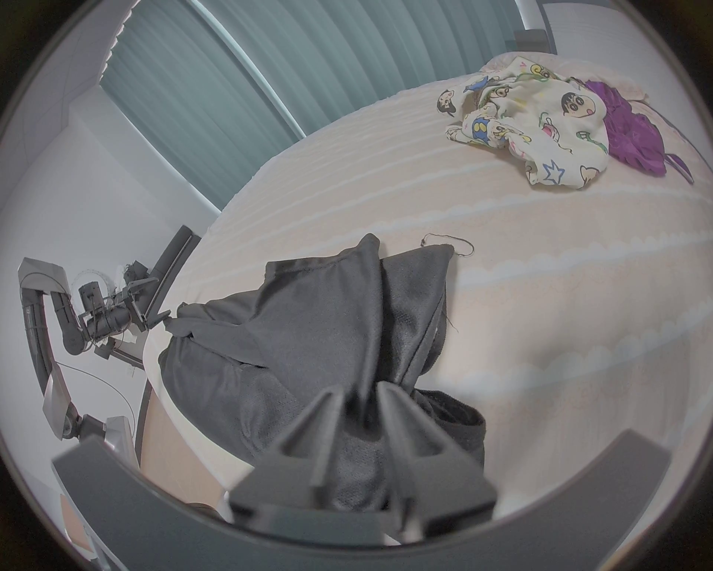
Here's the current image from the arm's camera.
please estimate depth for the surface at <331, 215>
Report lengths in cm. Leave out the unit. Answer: 27.3
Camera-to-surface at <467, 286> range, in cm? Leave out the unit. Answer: 13.1
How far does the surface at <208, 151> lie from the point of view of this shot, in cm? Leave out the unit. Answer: 141.3
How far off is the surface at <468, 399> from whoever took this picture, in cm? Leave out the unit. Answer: 9.5
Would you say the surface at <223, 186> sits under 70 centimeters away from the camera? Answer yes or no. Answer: no
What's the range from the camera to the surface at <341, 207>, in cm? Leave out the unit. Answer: 27.2
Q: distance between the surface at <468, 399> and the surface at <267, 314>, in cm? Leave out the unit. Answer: 21.3
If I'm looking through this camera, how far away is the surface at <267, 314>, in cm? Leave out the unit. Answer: 21.5
